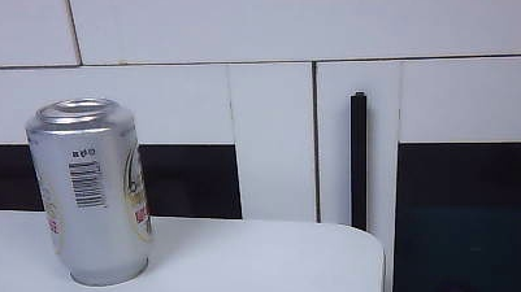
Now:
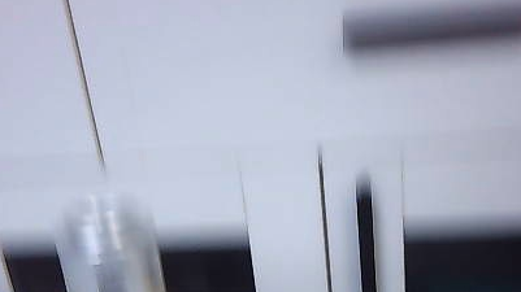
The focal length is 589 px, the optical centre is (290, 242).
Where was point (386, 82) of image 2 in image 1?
out of view
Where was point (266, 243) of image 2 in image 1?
[254, 159]
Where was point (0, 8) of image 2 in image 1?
out of view
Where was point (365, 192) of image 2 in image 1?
[360, 107]
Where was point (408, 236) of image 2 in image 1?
[401, 154]
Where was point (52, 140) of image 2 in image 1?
[27, 36]
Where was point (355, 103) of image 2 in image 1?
[354, 6]
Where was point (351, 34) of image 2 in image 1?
out of view
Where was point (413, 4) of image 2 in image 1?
out of view
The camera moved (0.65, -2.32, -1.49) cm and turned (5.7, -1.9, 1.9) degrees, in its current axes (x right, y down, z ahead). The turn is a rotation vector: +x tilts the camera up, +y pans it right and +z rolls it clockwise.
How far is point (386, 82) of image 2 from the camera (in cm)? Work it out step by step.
Match in image 1: out of view, so can't triangulate
Depth: about 48.1 cm
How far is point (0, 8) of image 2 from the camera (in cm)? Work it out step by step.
Match in image 1: out of view, so can't triangulate
Depth: about 50.0 cm
